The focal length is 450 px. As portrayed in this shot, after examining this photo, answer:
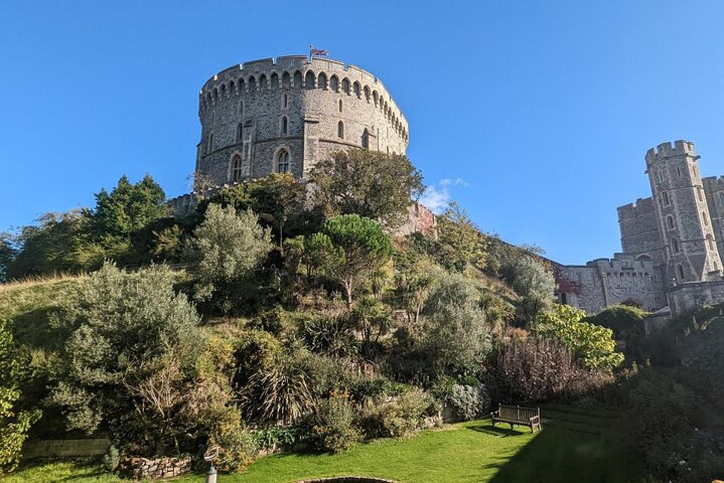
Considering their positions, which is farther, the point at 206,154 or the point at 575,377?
the point at 206,154

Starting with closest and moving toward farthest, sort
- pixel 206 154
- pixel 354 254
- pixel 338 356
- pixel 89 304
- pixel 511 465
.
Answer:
1. pixel 511 465
2. pixel 89 304
3. pixel 338 356
4. pixel 354 254
5. pixel 206 154

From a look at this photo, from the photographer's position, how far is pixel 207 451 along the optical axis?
435 inches

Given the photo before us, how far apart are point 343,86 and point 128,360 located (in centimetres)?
2921

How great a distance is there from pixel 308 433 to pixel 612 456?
7955mm

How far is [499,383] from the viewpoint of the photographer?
1777cm

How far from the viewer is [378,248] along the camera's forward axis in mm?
20250

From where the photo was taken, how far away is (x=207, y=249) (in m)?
18.7

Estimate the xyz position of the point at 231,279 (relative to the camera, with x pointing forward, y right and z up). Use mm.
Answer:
(19031, -5481, -1595)

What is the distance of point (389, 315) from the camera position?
1878 centimetres

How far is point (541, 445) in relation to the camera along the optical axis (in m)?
12.6

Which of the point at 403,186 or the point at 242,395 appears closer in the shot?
the point at 242,395

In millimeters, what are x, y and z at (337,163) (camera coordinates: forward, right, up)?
(27438, -1478, 4745)

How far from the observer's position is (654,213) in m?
49.2

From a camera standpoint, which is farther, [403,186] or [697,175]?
[697,175]

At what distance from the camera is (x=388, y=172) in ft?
89.1

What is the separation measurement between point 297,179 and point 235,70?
1218 cm

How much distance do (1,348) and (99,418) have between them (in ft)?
10.7

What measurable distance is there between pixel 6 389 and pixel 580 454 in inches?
578

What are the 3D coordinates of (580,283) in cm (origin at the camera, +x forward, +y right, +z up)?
(4200, 2025, -386)

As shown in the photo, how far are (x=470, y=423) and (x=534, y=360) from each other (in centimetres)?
409

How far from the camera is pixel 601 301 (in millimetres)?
41656

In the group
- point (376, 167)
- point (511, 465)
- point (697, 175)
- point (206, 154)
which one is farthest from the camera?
point (697, 175)
